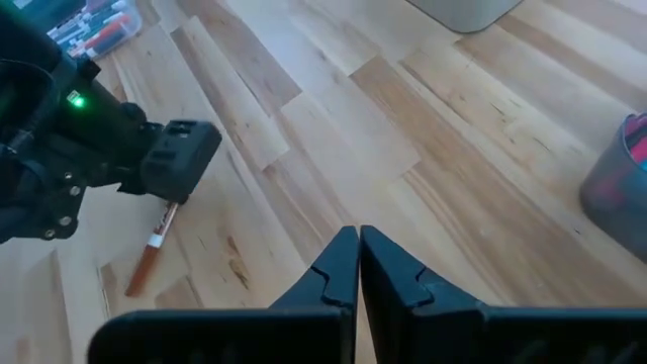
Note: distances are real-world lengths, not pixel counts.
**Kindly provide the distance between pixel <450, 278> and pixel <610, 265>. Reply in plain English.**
Somewhere around 0.097 m.

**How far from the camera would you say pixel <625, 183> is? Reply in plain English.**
0.180 m from the camera.

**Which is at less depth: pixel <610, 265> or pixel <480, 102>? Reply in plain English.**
Looks like pixel <610, 265>.

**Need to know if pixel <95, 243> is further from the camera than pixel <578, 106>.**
Yes

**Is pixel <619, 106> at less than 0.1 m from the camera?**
No

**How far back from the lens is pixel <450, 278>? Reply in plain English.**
Around 0.229 m.

